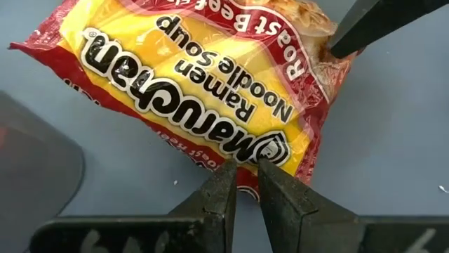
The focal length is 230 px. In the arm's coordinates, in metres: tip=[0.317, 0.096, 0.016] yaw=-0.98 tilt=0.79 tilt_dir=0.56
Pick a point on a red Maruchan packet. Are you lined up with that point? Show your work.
Red Maruchan packet: pixel (219, 69)
Going straight down, the gripper lands at: (246, 170)
Error right in the picture ~ -0.014 m
Error up in the picture ~ 0.037 m
Picture right, in the arm's axes = (cos(yaw), sin(yaw)) = (cos(-0.98), sin(-0.98)) = (0.557, -0.830)
Picture up, in the arm's axes = (-sin(yaw), cos(yaw)) = (0.830, 0.557)
Move = error right * picture right + error up * picture up = -0.014 * (0.557, -0.830) + 0.037 * (0.830, 0.557) = (0.023, 0.032) m
Goal = tip + move = (0.317, 0.096) + (0.023, 0.032) = (0.340, 0.128) m
Distance to move = sqrt(0.023**2 + 0.032**2) = 0.039 m
Lined up (within 0.02 m)? 0.039 >= 0.02, so no
